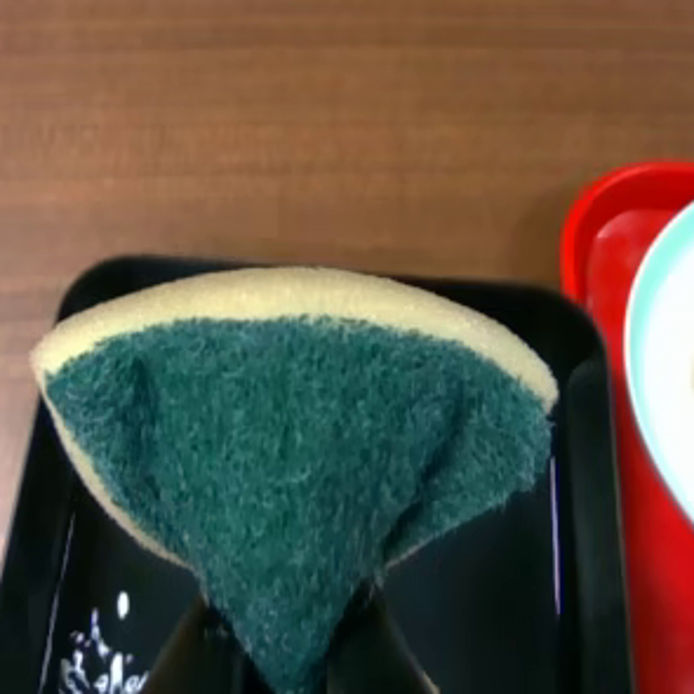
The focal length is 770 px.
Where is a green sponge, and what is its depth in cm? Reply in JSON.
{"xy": [299, 408], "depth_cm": 7.5}
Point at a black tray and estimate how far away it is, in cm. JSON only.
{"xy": [509, 596], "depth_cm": 25.9}
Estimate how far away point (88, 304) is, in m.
0.27
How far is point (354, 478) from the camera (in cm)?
7.7
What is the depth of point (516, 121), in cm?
34.5
